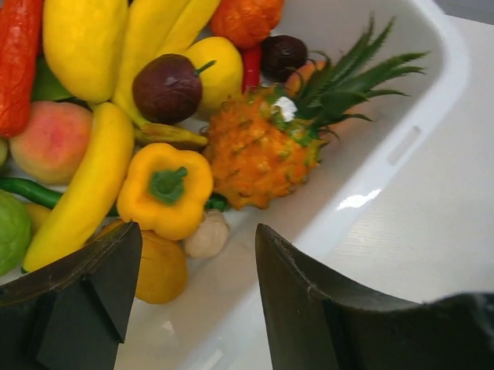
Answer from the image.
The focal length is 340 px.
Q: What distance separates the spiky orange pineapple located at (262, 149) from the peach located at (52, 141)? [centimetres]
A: 16.5 centimetres
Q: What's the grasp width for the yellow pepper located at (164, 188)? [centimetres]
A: 6.1 centimetres
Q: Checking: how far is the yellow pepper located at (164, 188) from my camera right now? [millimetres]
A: 251 millimetres
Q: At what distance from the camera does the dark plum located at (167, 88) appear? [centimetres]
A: 26.2 centimetres
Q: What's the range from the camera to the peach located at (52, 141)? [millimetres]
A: 266 millimetres
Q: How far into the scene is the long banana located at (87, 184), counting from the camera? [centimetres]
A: 25.4 centimetres
